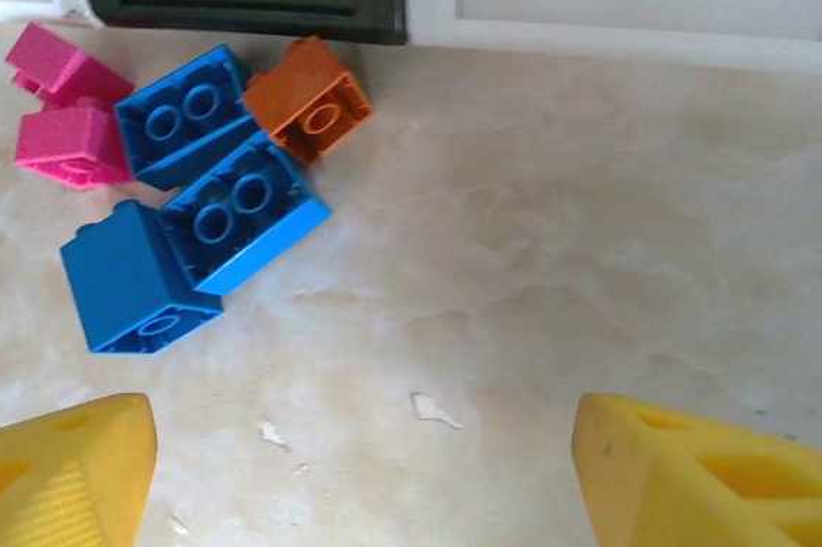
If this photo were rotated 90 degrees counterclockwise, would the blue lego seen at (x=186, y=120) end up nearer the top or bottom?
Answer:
bottom
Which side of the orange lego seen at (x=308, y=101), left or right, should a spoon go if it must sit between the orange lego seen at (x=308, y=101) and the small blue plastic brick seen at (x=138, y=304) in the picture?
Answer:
left
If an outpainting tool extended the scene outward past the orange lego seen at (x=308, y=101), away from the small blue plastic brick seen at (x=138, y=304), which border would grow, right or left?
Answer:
right
